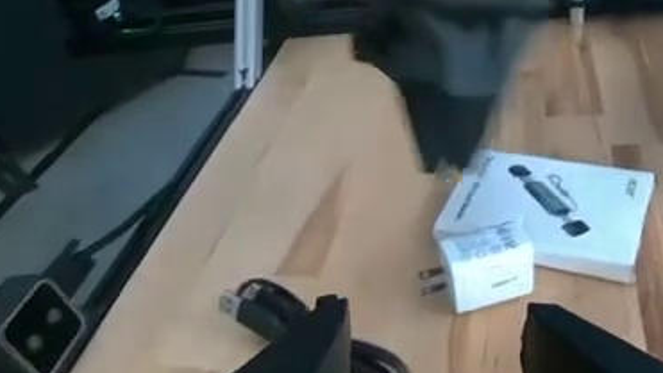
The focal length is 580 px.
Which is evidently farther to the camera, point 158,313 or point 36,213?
point 36,213

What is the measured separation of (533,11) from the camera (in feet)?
0.732

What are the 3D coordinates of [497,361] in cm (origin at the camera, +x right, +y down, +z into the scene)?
(8.3, 8.7, 27.9)

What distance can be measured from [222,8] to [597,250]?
53.5cm

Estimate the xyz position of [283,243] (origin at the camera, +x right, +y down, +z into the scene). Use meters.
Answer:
(-0.031, 0.038, 0.388)

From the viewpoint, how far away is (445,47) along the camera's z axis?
228 millimetres

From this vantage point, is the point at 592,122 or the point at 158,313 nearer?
the point at 158,313

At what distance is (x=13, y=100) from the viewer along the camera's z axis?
243.2 centimetres

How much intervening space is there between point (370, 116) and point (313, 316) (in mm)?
410

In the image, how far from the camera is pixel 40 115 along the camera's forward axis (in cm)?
252.9

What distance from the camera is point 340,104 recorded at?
525 mm

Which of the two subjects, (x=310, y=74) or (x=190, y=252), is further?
(x=310, y=74)

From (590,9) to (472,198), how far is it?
0.312 metres

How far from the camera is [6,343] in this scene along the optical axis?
0.997ft

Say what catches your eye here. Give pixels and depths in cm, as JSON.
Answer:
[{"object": "small white adapter", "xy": [486, 268], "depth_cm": 29.4}, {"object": "white card", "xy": [547, 209], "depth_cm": 33.0}]

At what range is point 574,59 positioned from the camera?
1.637 feet

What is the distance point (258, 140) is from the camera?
1.661 feet

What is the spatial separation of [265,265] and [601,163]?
0.772 ft
